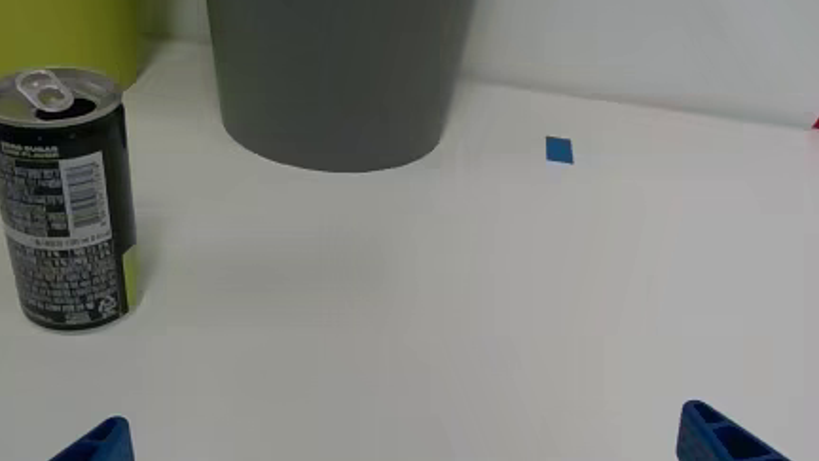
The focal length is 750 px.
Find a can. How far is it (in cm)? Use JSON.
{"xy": [57, 158], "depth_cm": 27.6}
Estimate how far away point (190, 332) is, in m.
0.33
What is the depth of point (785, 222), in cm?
48.1
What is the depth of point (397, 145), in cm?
47.2
